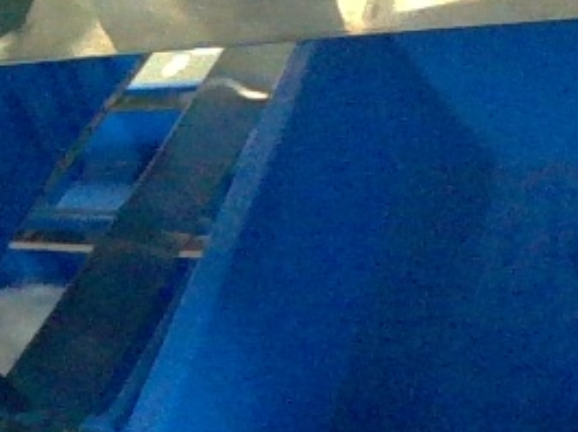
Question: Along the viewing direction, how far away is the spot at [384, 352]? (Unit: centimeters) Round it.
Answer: Somewhere near 57 cm.

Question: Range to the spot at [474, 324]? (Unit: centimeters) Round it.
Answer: Depth: 58 cm.

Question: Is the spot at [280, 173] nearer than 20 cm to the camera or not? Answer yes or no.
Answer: No.

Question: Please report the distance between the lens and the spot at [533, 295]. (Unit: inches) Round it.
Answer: 23 in.

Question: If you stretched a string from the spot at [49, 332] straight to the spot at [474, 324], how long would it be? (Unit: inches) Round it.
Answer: 12 in or so.

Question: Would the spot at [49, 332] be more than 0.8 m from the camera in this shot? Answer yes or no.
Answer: No.

